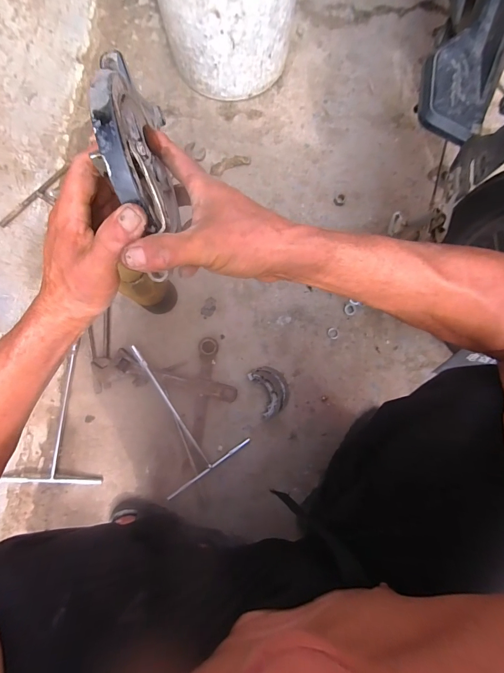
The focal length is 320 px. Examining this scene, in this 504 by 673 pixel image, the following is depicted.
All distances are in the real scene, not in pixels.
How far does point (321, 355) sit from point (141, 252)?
0.527 m

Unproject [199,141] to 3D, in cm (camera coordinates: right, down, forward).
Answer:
(-12.1, -44.6, 72.6)

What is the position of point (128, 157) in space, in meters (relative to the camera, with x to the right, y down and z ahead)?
(-0.082, -0.119, 0.210)

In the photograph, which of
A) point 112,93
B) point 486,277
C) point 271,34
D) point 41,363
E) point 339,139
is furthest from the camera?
point 339,139

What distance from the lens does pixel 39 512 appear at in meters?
0.625

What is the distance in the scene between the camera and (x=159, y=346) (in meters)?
0.678

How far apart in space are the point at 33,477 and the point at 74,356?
0.809ft

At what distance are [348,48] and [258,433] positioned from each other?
933mm

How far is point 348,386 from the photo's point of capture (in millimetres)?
682

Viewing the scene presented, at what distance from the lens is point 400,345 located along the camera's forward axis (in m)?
0.703

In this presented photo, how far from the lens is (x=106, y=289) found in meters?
0.247

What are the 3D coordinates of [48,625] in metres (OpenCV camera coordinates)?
(-0.154, 0.218, 0.239)

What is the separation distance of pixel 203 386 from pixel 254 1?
2.251 ft

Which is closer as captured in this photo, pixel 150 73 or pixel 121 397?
pixel 121 397

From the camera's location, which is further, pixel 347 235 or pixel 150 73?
pixel 150 73

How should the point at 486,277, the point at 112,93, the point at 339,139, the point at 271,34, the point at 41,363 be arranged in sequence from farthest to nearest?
the point at 339,139, the point at 271,34, the point at 41,363, the point at 486,277, the point at 112,93

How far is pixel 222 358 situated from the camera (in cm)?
66.3

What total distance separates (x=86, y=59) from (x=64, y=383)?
0.739m

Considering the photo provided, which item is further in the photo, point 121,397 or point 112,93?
point 121,397

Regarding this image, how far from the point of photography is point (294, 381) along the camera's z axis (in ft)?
2.207

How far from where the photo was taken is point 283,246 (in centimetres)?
23.6

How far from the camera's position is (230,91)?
27.71 inches

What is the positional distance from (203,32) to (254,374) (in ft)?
2.137
